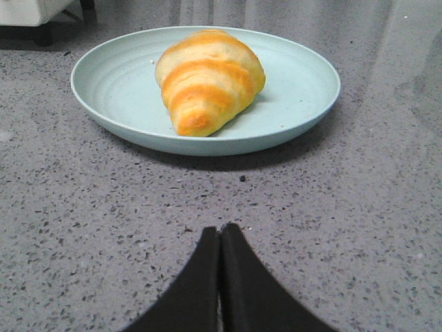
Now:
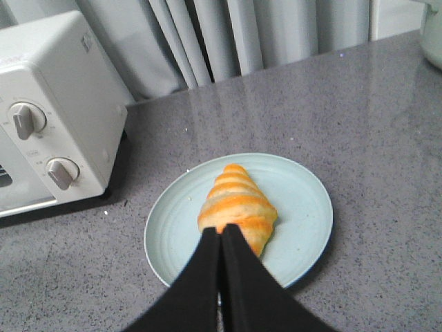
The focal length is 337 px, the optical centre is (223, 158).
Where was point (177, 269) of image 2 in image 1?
[111, 116]
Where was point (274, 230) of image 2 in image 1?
[255, 104]
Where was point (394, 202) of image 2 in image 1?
[412, 109]
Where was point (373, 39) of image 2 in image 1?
out of view
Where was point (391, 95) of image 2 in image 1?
[414, 33]
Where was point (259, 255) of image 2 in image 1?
[229, 118]
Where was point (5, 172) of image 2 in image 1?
out of view
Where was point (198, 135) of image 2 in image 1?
[182, 21]
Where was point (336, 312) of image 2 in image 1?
[323, 193]
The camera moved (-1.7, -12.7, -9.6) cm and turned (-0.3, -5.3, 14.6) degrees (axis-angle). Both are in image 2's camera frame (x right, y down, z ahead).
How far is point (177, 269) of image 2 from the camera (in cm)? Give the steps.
Match in image 1: (111, 116)
Lens distortion: small
Without the rotation = (111, 116) rotated by (0.3, 5.3, -14.6) degrees = (137, 140)
Parallax in y = 140 − 269 = -129 px
Pixels from centre = 140 − 158 = -18 px
Depth = (focal length × move down − pixels from centre × move ahead) ÷ parallax = (337 × (-12.7) − (-18) × (-9.6)) ÷ (-129) = (-4279.9 − 172.8) ÷ (-129) = -4452.7 ÷ (-129) = 34.5 cm
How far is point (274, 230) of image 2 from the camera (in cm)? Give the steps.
Match in image 1: (255, 104)
Lens distortion: small
Without the rotation = (255, 104) rotated by (0.3, 5.3, -14.6) degrees = (271, 91)
Parallax in y = 91 − 230 = -139 px
Pixels from centre = 91 − 158 = -67 px
Depth = (focal length × move down − pixels from centre × move ahead) ÷ parallax = (337 × (-12.7) − (-67) × (-9.6)) ÷ (-139) = (-4279.9 − 643.2) ÷ (-139) = -4923.1 ÷ (-139) = 35.4 cm
